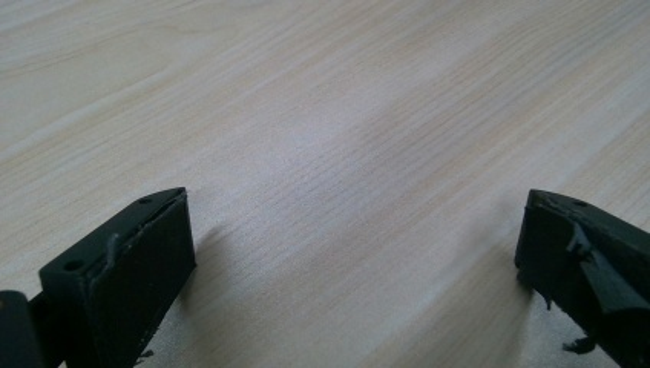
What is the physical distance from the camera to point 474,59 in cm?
13.6

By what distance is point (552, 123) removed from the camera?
122mm

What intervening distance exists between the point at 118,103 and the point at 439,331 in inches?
5.41

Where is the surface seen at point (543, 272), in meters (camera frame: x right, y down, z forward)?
(0.052, 0.021, 0.079)

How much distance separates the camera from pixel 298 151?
0.12m

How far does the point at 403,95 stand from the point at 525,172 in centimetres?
5.1

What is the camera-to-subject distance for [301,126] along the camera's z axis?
12.3 centimetres

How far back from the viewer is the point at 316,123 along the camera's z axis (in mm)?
124

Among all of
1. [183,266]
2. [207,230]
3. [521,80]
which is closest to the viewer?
[183,266]

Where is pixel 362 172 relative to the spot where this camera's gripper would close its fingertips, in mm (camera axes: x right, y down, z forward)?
(3, -12, 1)

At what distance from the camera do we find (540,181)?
11.3 centimetres

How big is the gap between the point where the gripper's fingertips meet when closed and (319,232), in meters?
0.02

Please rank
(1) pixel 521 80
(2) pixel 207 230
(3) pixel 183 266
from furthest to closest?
(1) pixel 521 80, (2) pixel 207 230, (3) pixel 183 266

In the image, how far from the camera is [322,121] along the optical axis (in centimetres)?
12.4

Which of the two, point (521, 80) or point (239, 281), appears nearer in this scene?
point (239, 281)

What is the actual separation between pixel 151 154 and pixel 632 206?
16.4cm

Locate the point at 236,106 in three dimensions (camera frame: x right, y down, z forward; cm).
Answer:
(-3.4, -3.0, 12.7)

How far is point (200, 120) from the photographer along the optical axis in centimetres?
12.4

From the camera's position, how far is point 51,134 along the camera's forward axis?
0.397ft

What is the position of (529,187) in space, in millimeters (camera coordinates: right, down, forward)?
(69, 1, 112)

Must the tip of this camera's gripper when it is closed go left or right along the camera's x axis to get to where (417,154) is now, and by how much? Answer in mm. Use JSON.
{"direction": "right", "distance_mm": 23}

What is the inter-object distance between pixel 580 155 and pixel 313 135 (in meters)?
0.10

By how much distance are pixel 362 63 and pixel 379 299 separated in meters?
0.09

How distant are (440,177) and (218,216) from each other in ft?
0.25

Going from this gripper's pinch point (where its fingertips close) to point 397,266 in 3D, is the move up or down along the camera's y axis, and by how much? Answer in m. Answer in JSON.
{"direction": "down", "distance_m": 0.017}

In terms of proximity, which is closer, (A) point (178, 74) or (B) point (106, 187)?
(B) point (106, 187)

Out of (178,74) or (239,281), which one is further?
(178,74)
